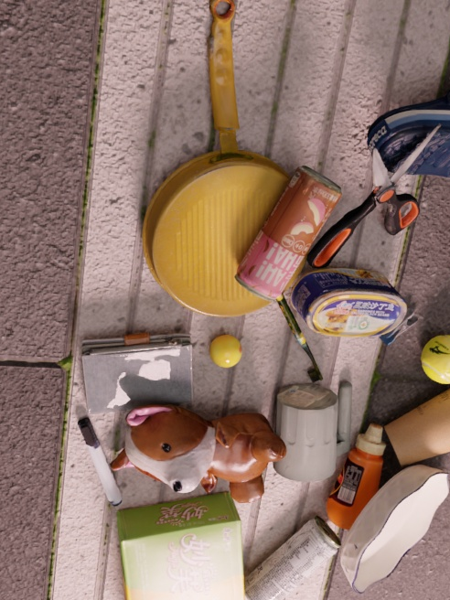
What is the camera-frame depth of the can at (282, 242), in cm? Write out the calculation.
Opposite edges: (324, 176), (253, 293)
Real span across the view ≈ 15.2 cm
Apparent span = √((324 − 253)² + (293 − 176)²) = 137 px
Focal length ≈ 840 px
Depth = focal length × real span ÷ apparent span = 840 × 15.2 ÷ 137 = 93.2 cm
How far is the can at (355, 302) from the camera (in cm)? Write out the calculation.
Opposite edges: (289, 302), (405, 302)
Real span across the view ≈ 14.3 cm
Apparent span = 405 − 289 = 116 px
Depth = focal length × real span ÷ apparent span = 840 × 14.3 ÷ 116 = 103.6 cm
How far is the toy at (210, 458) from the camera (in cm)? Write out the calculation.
Opposite edges: (127, 431), (284, 456)
Real span across the view ≈ 19.7 cm
Apparent span = √((284 − 127)² + (456 − 431)²) = 159 px
Depth = focal length × real span ÷ apparent span = 840 × 19.7 ÷ 159 = 104.1 cm
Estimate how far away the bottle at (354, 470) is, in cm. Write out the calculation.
Opposite edges: (382, 427), (335, 529)
Real span across the view ≈ 15.5 cm
Apparent span = √((382 − 335)² + (529 − 427)²) = 112 px
Depth = focal length × real span ÷ apparent span = 840 × 15.5 ÷ 112 = 116.2 cm
